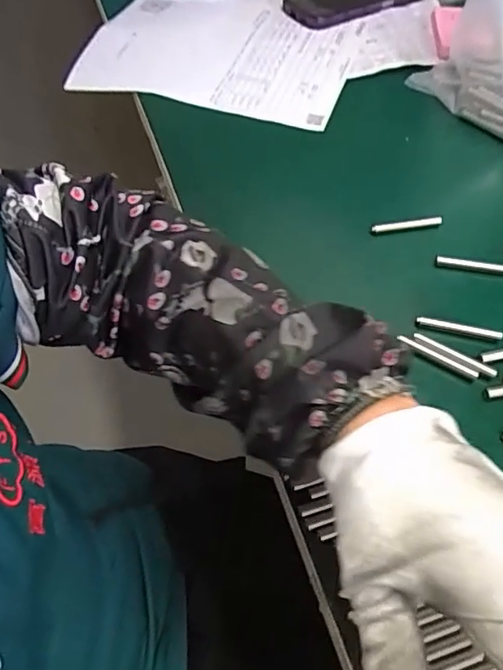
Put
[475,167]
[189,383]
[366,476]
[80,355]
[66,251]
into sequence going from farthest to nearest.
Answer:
1. [80,355]
2. [475,167]
3. [189,383]
4. [66,251]
5. [366,476]

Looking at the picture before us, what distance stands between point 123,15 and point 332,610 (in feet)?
2.316

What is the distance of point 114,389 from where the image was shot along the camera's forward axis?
3.891 ft

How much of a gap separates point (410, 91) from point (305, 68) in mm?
115

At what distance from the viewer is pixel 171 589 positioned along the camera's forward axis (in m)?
0.420

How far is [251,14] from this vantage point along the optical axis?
66.0 centimetres

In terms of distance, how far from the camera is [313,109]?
21.84 inches

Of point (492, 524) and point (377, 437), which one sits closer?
point (492, 524)

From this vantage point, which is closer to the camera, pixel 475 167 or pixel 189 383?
pixel 189 383

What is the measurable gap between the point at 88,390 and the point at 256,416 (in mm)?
1016

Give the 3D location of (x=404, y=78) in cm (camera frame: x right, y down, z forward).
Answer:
(16.4, -27.4, 59.0)

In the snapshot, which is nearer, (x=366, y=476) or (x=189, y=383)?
(x=366, y=476)

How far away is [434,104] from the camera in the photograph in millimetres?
562

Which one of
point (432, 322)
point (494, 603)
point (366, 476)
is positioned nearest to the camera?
point (494, 603)

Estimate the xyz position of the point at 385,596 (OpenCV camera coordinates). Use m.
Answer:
(0.046, 0.091, 0.180)

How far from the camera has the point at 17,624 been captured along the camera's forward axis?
0.760 ft

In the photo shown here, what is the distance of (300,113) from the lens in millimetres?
551

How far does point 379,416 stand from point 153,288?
121 millimetres

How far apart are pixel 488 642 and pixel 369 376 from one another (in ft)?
0.335

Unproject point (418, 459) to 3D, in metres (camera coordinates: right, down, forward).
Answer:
(0.065, 0.048, 0.205)

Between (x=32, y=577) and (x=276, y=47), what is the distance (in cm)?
58.4

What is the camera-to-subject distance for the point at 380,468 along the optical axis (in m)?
0.203

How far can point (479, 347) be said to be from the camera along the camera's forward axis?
0.384 m
